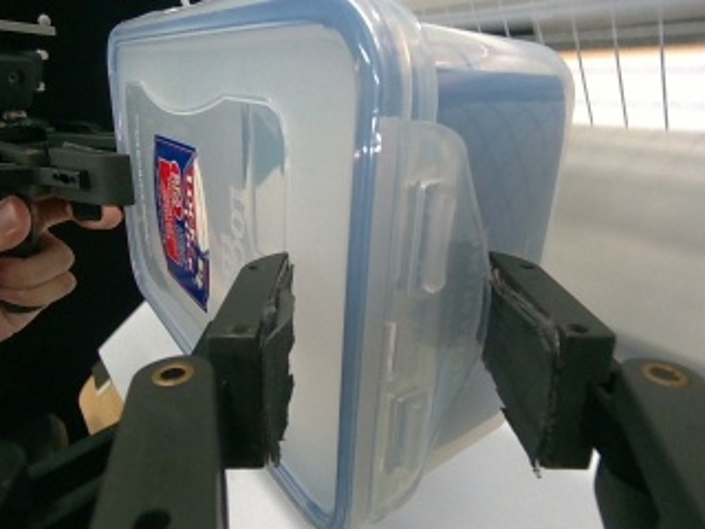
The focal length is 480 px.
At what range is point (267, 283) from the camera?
0.087 metres

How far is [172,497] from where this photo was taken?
4.5 centimetres

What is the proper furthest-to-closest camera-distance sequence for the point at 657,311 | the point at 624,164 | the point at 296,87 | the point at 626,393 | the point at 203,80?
the point at 624,164 > the point at 657,311 > the point at 203,80 > the point at 296,87 > the point at 626,393

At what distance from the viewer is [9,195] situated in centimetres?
21.8

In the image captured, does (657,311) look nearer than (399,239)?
No

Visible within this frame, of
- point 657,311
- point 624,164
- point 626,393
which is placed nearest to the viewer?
point 626,393

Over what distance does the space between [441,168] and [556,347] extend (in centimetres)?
3.5

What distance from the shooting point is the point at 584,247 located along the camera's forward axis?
29.1 cm

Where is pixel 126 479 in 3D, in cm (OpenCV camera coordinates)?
(-2.3, 2.2, 4.8)

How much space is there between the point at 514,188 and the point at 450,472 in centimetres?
20.1

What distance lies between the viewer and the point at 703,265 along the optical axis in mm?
250

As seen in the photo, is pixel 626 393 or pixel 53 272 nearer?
pixel 626 393

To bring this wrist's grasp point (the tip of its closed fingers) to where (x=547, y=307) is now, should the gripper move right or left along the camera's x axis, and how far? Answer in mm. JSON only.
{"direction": "right", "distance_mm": 25}

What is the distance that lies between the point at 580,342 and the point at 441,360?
0.032 metres

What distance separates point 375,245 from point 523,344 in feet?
0.100

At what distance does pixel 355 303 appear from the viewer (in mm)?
85

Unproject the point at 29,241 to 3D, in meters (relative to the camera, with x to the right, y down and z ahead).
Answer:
(-0.176, -0.013, 0.256)

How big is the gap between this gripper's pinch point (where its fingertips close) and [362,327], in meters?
0.028

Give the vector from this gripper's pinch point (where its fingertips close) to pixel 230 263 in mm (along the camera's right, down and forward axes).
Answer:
(-50, -9, 54)

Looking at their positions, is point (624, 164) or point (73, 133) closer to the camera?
point (73, 133)

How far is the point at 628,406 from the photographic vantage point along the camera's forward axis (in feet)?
0.209

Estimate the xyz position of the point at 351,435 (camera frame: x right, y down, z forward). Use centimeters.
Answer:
(0.0, 3.3, 9.3)

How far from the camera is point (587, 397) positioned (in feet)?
0.239

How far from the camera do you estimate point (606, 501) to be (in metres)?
0.068

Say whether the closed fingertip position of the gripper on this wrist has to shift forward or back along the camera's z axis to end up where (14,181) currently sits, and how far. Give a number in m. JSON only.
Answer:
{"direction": "forward", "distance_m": 0.097}

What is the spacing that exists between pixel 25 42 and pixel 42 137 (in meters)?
0.053

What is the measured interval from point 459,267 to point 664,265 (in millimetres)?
224
